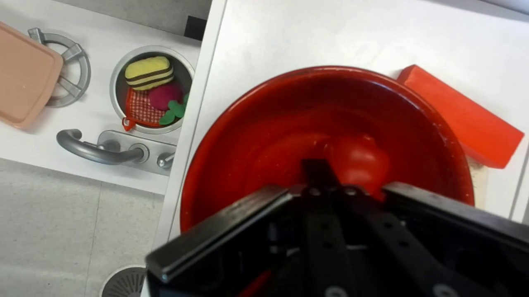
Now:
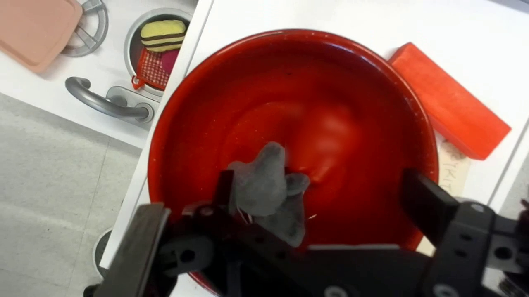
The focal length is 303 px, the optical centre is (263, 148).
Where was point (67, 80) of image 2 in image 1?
[58, 134]
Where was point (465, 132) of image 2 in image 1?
[481, 144]
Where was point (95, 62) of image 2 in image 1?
[82, 109]
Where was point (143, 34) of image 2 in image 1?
[127, 75]
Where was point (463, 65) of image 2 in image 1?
[466, 77]
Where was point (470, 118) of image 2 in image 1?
[484, 129]
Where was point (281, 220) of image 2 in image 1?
hidden
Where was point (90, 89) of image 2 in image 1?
[81, 139]
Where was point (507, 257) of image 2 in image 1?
on the gripper
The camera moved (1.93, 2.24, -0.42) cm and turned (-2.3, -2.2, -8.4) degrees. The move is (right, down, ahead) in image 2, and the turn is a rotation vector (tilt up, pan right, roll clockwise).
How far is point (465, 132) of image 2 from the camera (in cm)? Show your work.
Same point in image 1: (481, 144)
Lens distortion: small
Without the rotation = (481, 144) rotated by (2.3, 2.2, 8.4) degrees = (498, 165)
Parallax in x = 498 - 465 = 33 px
Pixels from centre = 498 - 263 = 235 px
Depth = (focal length * move right - pixels from centre * move ahead) / parallax = (303 * 1.93 - 235 * (-0.42)) / 33 = (584.79 - (-98.7)) / 33 = 683.49 / 33 = 20.7 cm
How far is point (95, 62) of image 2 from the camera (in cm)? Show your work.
Same point in image 1: (82, 109)
Lens distortion: small
Without the rotation = (82, 109) rotated by (2.3, 2.2, 8.4) degrees = (104, 73)
Parallax in y = 73 - 62 = 11 px
Pixels from centre = 73 - 148 = -75 px
Depth = (focal length * move down - pixels from centre * move ahead) / parallax = (303 * 2.24 - (-75) * (-0.42)) / 11 = (678.72 - 31.5) / 11 = 647.22 / 11 = 58.8 cm
